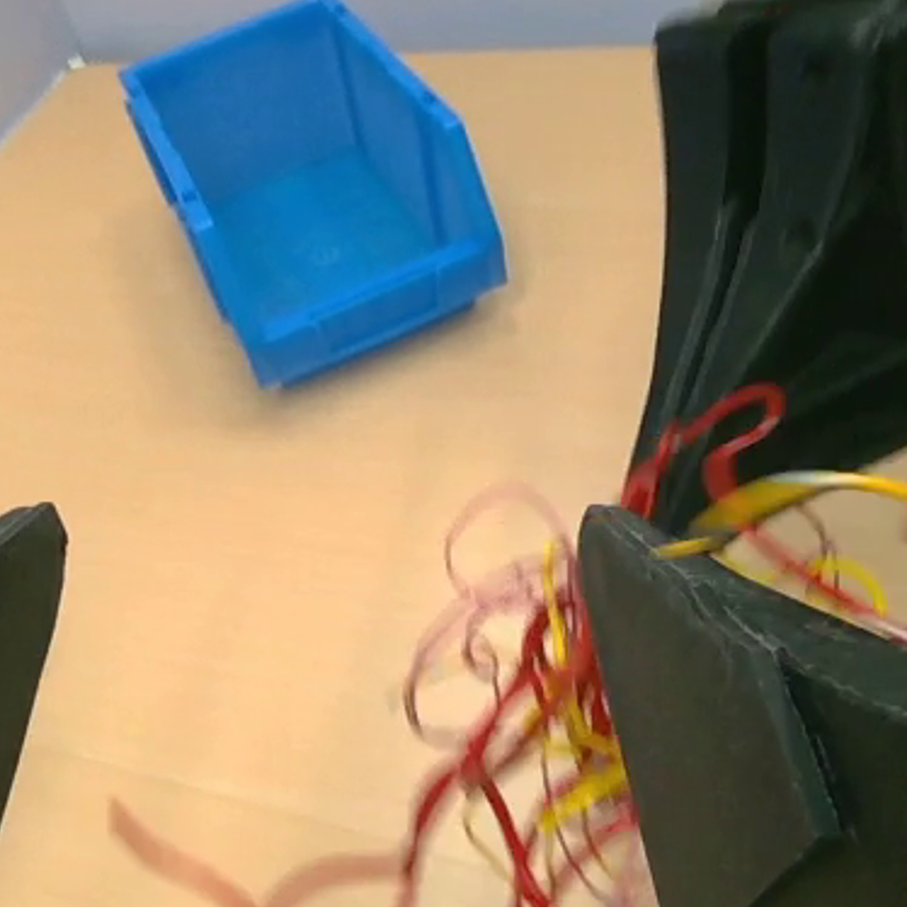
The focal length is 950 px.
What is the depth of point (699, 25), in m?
0.21
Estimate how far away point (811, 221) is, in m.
0.20
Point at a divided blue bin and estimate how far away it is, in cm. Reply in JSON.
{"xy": [318, 175], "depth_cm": 68.5}
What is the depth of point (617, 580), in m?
0.13
